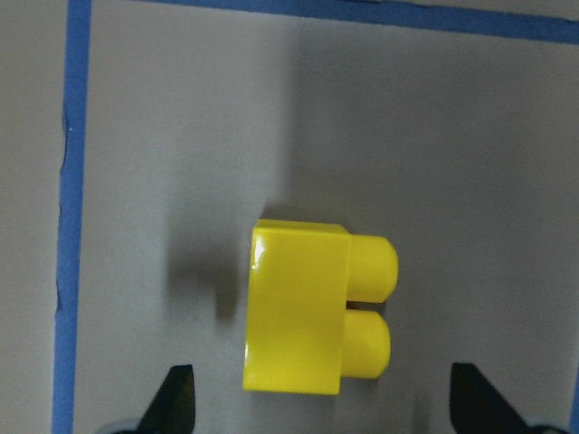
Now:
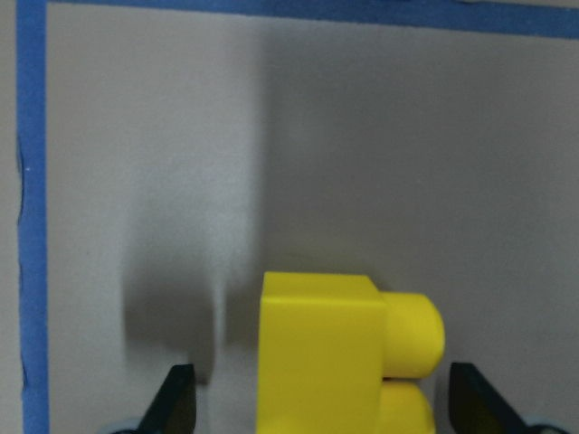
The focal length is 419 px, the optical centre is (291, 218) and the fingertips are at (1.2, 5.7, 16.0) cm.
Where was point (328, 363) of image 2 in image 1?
[303, 282]
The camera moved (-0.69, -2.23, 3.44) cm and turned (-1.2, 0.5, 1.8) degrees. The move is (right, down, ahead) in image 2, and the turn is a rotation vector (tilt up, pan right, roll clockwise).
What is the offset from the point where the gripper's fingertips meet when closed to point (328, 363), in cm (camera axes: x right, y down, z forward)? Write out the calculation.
In image 1: (303, 282)
Lens distortion: small
With the camera's turn undone = (303, 282) rotated by (1.2, -0.5, -1.8) degrees = (301, 273)
Disparity in y = 273 − 363 = -90 px
Pixels from centre = 273 − 218 = 55 px
Depth = (focal length × move down − pixels from centre × move ahead) / disparity = (419 × (-2.23) − 55 × 3.44) / (-90) = (-934.37 − 189.2) / (-90) = -1123.57 / (-90) = 12.5 cm
Right of the camera = (x − centre x) × depth / focal length = (328 − 291) × 12.5 / 419 = 1.1 cm
Down from the camera = (y − centre y) × depth / focal length = (363 − 218) × 12.5 / 419 = 4.3 cm
Offset = (right, down, depth) − fingertips = (1.1, 4.3, 12.5) − (1.2, 5.7, 16.0) = (-0.1, -1.4, -3.5) cm
Between the fingers? no
